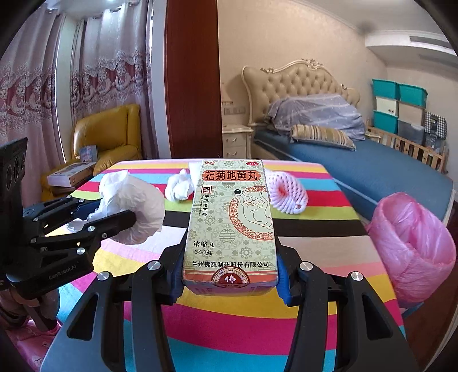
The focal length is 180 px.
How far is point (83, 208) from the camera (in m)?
0.138
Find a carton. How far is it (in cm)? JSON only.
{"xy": [229, 251], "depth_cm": 9.1}
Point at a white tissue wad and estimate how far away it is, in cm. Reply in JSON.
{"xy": [123, 191], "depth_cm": 14.0}
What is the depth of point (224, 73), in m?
1.744
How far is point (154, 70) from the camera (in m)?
1.260
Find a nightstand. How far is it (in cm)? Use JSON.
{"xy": [236, 134], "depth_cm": 174.3}
